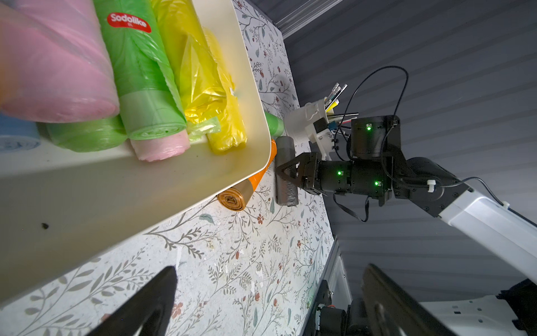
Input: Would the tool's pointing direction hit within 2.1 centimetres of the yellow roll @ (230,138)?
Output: no
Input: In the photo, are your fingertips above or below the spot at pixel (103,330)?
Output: above
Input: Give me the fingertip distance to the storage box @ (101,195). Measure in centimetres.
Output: 16.3 centimetres
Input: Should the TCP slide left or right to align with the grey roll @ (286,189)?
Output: right
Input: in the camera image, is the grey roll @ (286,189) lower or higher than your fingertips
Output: higher
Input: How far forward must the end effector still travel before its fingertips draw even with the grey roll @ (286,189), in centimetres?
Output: 27.8 centimetres
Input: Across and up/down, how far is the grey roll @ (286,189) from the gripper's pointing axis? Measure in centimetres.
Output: right: 3.9 centimetres, down: 13.3 centimetres
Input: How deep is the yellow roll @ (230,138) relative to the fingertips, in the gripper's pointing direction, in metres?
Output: 0.185 metres
